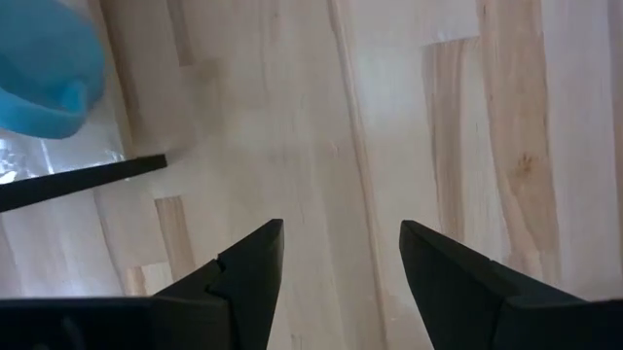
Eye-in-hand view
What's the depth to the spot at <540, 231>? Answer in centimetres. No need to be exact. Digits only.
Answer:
24
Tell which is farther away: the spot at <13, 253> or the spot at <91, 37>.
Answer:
spot at <13, 253>
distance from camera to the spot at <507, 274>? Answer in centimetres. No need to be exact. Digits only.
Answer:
7
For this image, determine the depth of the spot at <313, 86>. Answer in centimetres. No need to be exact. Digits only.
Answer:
23
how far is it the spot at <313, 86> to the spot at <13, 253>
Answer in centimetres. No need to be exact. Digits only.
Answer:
29
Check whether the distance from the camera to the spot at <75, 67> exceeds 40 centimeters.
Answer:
No.
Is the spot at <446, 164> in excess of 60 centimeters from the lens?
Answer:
No.
